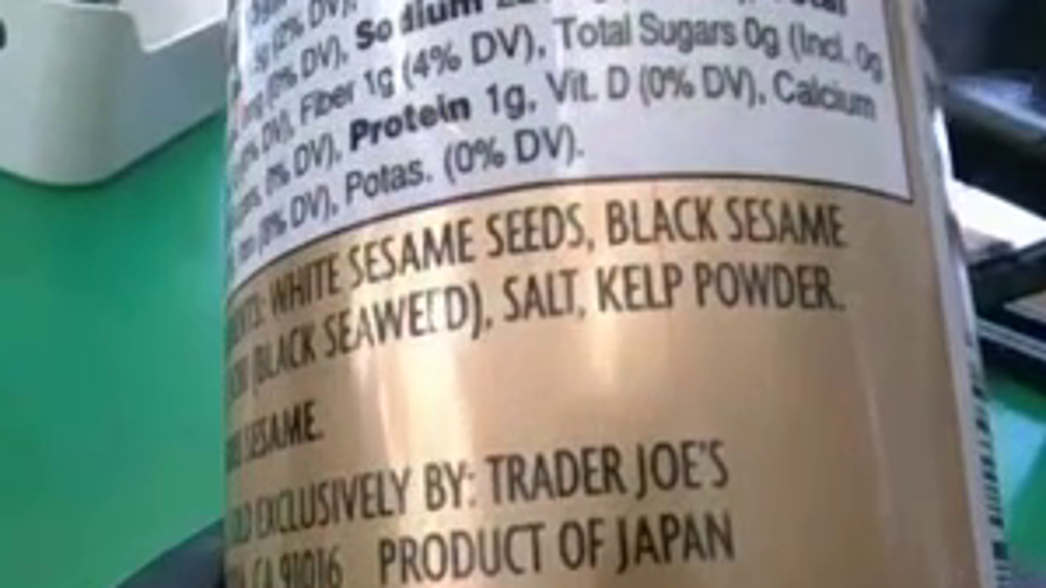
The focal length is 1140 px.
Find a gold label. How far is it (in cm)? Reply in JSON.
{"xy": [589, 330], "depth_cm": 6.8}
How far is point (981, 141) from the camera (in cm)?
81.0
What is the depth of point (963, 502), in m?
0.073
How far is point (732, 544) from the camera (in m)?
0.066
